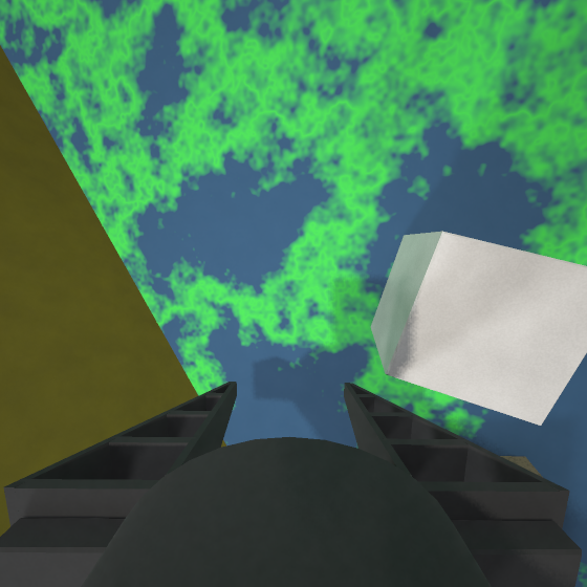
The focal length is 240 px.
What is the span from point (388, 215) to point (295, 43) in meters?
0.112

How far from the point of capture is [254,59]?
5.71 inches

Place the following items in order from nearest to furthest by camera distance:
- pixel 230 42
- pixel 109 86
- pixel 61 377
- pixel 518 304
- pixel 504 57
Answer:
1. pixel 518 304
2. pixel 504 57
3. pixel 230 42
4. pixel 109 86
5. pixel 61 377

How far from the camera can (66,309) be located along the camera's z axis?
0.426m

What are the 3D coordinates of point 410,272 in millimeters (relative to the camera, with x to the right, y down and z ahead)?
(55, -10, 113)

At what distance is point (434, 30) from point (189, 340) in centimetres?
24.4

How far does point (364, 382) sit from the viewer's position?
17.3 cm

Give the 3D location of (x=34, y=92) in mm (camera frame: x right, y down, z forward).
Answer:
(-190, -147, 178)

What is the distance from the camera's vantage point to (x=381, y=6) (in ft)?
0.420

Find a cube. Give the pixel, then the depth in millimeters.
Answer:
(482, 322), 93 millimeters

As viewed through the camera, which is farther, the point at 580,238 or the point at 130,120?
the point at 130,120

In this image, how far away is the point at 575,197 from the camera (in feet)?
0.421

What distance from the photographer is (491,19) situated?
121 mm

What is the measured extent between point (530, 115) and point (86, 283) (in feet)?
2.089

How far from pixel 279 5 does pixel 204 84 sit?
59 mm

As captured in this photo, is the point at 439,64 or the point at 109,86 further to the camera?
the point at 109,86

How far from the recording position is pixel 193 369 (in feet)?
0.659

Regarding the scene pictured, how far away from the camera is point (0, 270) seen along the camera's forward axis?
0.368 meters
